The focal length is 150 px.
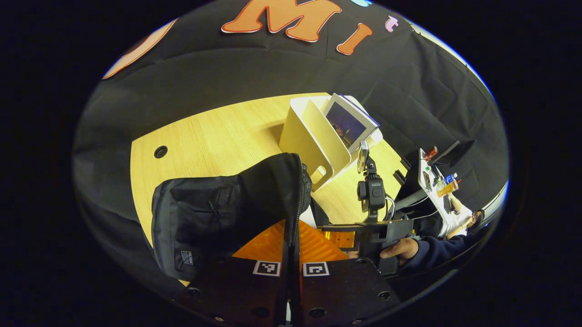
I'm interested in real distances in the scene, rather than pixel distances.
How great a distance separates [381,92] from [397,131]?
451 millimetres

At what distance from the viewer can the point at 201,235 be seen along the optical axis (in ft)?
0.77

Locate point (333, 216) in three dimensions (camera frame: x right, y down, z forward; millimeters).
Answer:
(135, 170, 399)

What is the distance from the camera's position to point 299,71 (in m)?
0.54

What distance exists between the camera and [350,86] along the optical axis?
77.6 cm

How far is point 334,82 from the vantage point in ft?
2.37

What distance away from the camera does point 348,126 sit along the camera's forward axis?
14.74 inches

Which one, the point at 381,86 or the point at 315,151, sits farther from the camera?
the point at 381,86

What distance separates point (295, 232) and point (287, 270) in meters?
0.04

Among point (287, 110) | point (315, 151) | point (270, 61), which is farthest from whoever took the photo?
point (287, 110)

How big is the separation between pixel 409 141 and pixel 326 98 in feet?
3.37

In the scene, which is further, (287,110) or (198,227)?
(287,110)

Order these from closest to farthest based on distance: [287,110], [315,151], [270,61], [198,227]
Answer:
[198,227]
[315,151]
[270,61]
[287,110]

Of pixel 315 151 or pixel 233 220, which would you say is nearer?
pixel 233 220

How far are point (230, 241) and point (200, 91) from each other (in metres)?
0.53

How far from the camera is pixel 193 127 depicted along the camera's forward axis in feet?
1.46

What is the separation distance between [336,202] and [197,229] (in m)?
0.40

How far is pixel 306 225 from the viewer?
0.12 meters

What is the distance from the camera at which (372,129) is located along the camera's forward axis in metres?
0.32

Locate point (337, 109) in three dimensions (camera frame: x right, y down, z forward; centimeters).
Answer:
(14.3, -18.9, 38.0)

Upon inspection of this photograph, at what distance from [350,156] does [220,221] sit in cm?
36.7

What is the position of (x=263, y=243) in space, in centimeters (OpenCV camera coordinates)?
(-1.9, 6.6, 9.4)

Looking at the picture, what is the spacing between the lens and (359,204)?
448 millimetres
